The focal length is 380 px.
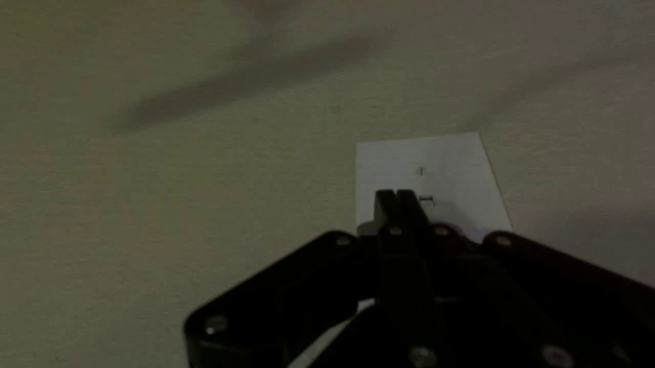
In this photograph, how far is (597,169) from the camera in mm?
214

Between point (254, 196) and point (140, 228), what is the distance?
79mm

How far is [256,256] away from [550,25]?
303mm

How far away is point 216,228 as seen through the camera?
0.782 ft

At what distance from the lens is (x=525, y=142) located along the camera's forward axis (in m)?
0.24

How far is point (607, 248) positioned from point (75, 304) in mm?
289

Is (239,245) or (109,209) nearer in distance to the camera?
(239,245)

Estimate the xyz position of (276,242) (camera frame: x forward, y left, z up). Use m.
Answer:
(0.223, 0.032, -0.034)

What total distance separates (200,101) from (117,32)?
0.834 feet

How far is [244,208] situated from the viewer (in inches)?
9.65

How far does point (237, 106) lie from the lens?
32.4cm

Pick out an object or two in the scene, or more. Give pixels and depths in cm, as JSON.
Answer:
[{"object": "plate", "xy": [450, 158], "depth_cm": 23.9}]

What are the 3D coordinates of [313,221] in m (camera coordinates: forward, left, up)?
(0.228, 0.010, -0.022)

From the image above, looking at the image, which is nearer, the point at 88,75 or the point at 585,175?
the point at 585,175

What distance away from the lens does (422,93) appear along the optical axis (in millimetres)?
288

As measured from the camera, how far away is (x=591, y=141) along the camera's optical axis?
22.7 cm

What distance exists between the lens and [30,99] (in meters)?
0.40

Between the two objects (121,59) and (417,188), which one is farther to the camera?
(121,59)
